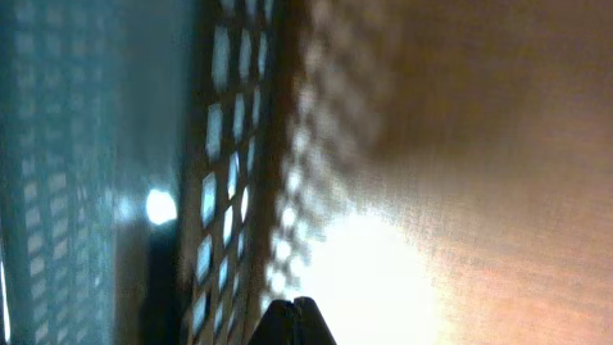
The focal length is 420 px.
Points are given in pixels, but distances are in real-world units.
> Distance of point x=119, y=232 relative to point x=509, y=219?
12.5 cm
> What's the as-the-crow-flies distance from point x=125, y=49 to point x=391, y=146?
8.6 cm
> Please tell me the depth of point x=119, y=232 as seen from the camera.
14.2 cm
